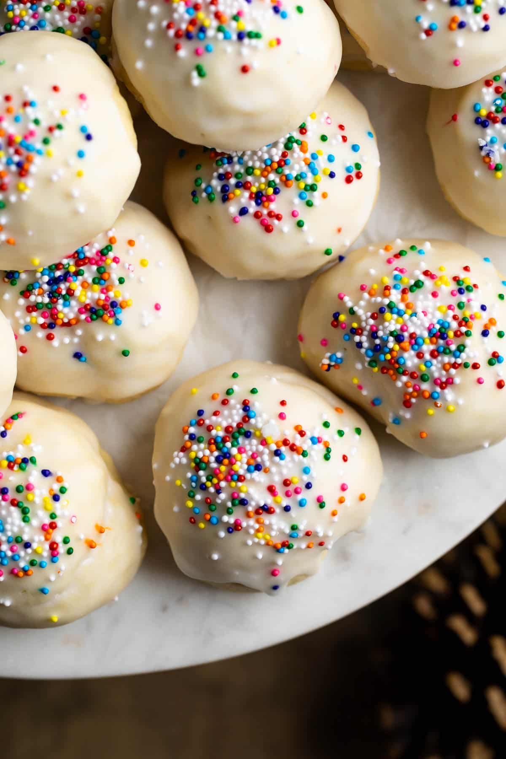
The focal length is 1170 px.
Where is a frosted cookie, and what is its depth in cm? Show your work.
Pixel: (260, 474)
Edge pixels: (173, 550), (344, 404)
Apparent size = sqrt((344 - 173)^2 + (550 - 404)^2) = 225 px
Actual size ≈ 4.5 cm
Depth = focal length * actual size / apparent size = 1170 * 4.5 / 225 = 23.4 cm
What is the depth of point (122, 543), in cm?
24.2
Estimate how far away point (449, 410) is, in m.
0.232
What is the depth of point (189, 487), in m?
0.234
